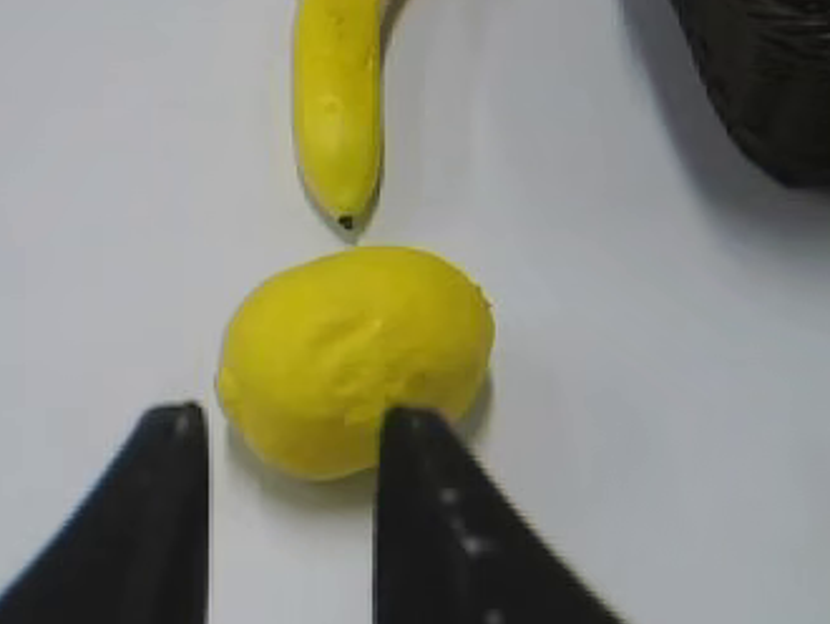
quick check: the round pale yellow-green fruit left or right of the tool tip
right
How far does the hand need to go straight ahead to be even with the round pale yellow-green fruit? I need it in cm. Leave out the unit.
20.7
